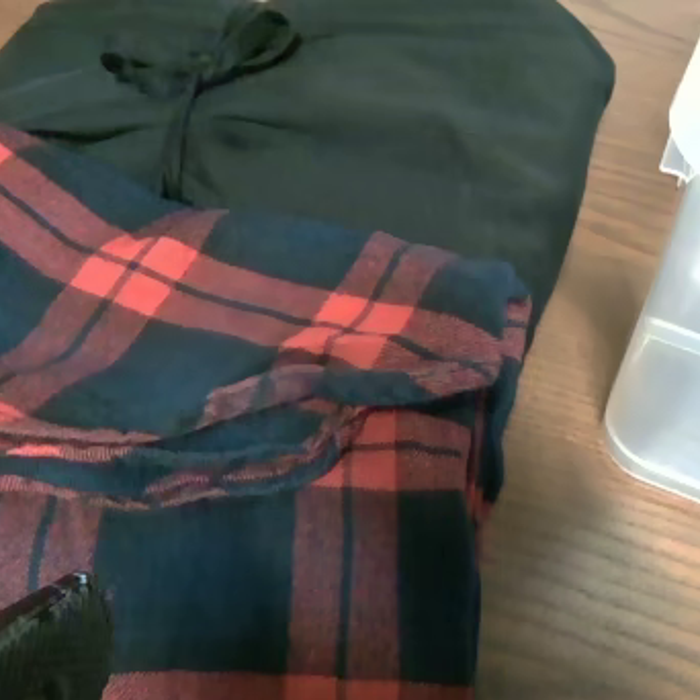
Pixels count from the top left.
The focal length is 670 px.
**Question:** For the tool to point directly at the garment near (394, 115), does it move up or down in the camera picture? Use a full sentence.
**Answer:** In the wrist camera image, pointing straight at the garment near (394, 115) requires the gripper to move up.

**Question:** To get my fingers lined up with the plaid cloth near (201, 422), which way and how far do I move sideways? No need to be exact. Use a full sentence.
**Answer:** Relative to the jaws, the side-to-side position of the plaid cloth near (201, 422) is 6 cm left.

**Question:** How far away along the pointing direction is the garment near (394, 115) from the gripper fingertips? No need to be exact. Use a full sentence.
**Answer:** Only counting the approach direction, the garment near (394, 115) is forward of the fingertip plane by 22 cm.

